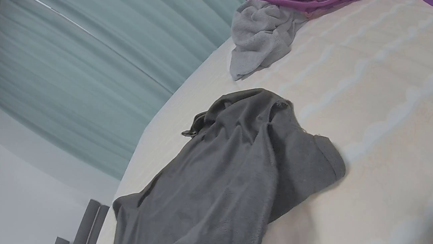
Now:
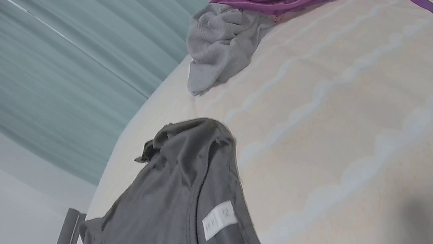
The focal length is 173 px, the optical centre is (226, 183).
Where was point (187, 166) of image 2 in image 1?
[249, 125]
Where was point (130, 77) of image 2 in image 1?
[155, 73]
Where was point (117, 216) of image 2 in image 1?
[157, 189]
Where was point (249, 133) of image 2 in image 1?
[304, 98]
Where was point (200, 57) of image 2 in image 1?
[244, 45]
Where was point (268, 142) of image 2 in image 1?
[323, 102]
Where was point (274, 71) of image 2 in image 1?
[317, 55]
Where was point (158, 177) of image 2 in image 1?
[209, 145]
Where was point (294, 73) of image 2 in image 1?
[335, 55]
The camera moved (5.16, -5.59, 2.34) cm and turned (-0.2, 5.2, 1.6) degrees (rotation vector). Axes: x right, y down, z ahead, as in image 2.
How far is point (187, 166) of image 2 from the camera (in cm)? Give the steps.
Same point in image 1: (249, 125)
Lens distortion: small
With the camera's turn undone = (249, 125) rotated by (0.2, -5.2, -1.6) degrees = (232, 124)
Disparity in x = 232 - 187 = 45 px
Pixels from centre = 232 - 226 = 6 px
Depth = (focal length * move right - pixels from centre * move ahead) / disparity = (173 * 5.16 - 6 * 2.34) / 45 = (892.68 - 14.04) / 45 = 878.64 / 45 = 19.5 cm
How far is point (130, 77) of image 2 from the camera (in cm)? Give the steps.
Same point in image 1: (155, 73)
Lens distortion: too large to triangulate
Depth ≈ 126.0 cm
